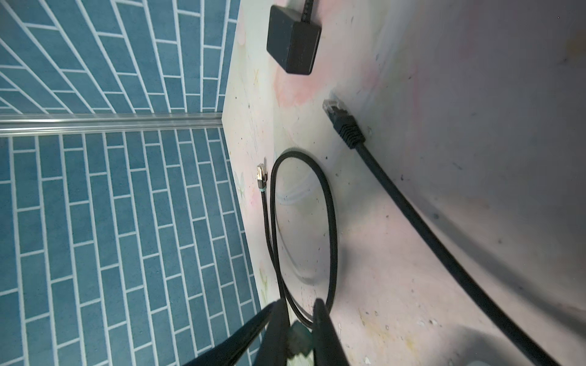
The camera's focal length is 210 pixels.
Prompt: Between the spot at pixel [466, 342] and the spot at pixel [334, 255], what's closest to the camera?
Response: spot at pixel [466, 342]

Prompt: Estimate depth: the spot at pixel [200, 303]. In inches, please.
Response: 21.5

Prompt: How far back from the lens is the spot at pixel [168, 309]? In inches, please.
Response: 20.3

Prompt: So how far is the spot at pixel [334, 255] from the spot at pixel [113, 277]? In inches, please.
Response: 22.3

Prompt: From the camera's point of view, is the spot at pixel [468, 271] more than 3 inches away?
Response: Yes.

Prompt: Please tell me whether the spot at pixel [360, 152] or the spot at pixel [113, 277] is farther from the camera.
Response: spot at pixel [113, 277]

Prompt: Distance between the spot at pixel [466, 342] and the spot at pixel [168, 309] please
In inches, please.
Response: 24.2

